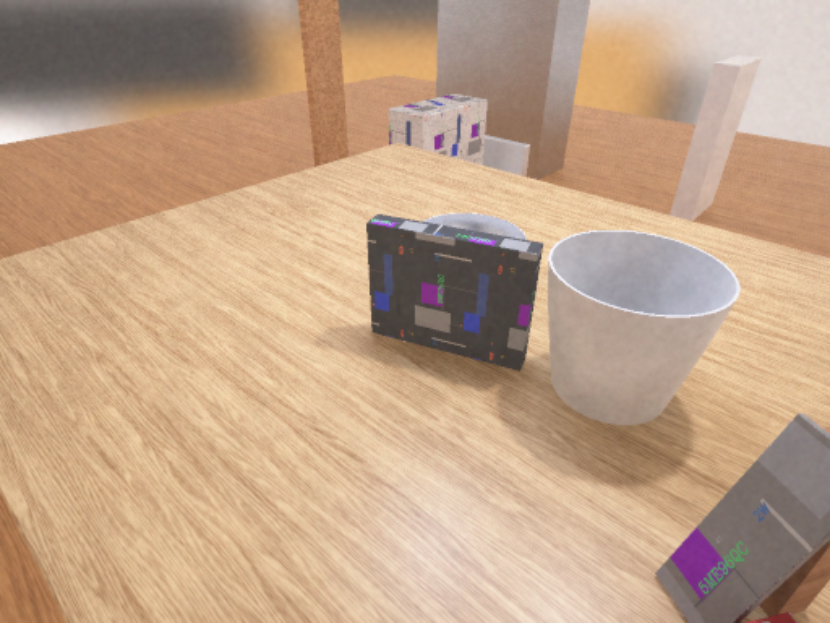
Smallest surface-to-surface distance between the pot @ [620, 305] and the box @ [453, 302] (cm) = 1
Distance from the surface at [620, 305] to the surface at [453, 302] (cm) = 20
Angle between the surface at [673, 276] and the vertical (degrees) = 8
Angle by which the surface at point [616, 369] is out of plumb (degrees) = 9
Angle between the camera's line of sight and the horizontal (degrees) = 33
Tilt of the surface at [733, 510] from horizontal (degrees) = 69
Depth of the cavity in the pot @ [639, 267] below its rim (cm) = 15
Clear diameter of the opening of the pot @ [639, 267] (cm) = 17
